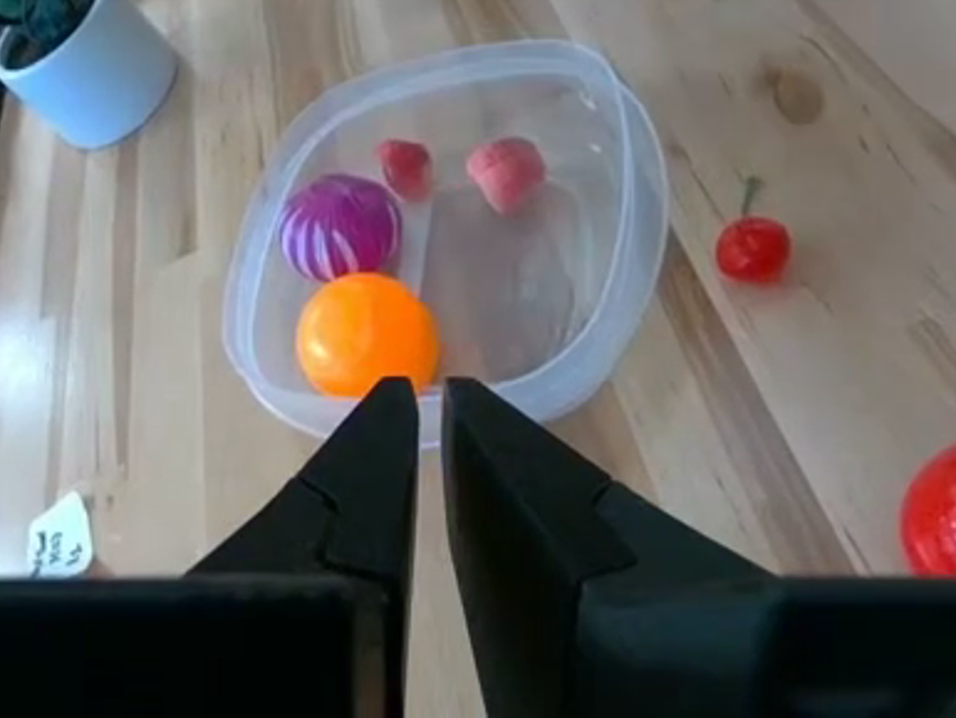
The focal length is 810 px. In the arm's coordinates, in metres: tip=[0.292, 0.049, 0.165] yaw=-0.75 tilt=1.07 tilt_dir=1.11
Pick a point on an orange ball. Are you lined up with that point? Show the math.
Orange ball: at (367, 333)
Spot straight below the gripper: (680, 662)
Offset right in the picture ~ -0.078 m
Offset up in the picture ~ 0.112 m
Picture right, in the arm's axes = (cos(yaw), sin(yaw)) = (cos(-0.75), sin(-0.75)) = (0.732, -0.682)
Picture up, in the arm's axes = (-sin(yaw), cos(yaw)) = (0.682, 0.732)
Move = offset right * picture right + offset up * picture up = -0.078 * (0.732, -0.682) + 0.112 * (0.682, 0.732) = (0.019, 0.135) m
Target = tip + move = (0.292, 0.049) + (0.019, 0.135) = (0.311, 0.184) m
Distance to move = sqrt(0.019**2 + 0.135**2) = 0.136 m
Lined up (within 0.02 m)? 0.136 >= 0.02, so no
